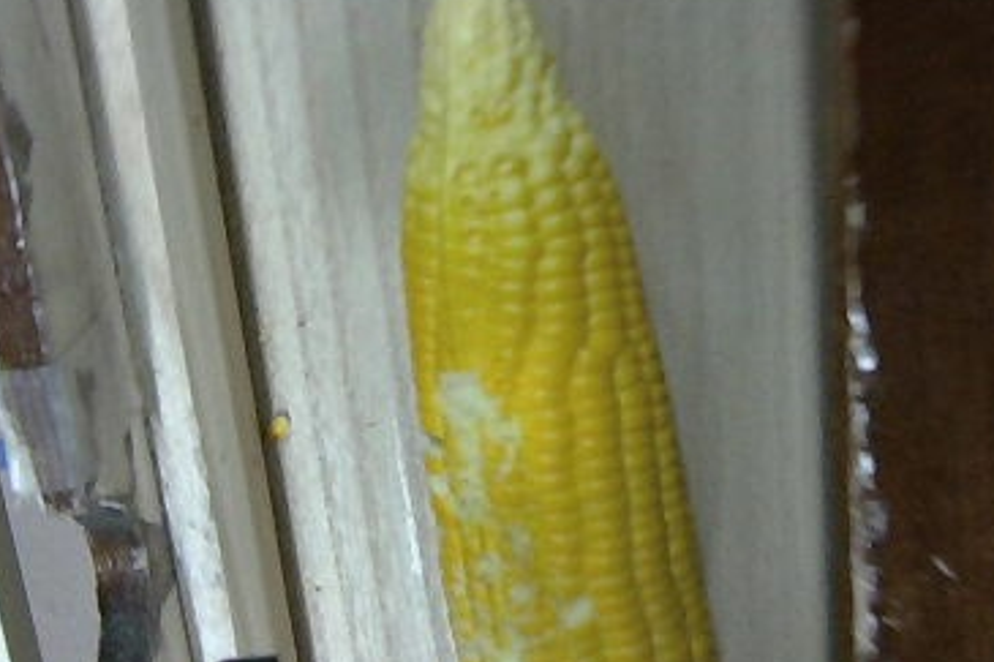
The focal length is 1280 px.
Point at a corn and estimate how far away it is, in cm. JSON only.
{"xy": [570, 568], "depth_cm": 23.8}
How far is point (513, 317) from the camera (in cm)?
22.9
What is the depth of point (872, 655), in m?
0.198
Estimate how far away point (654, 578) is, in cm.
24.3
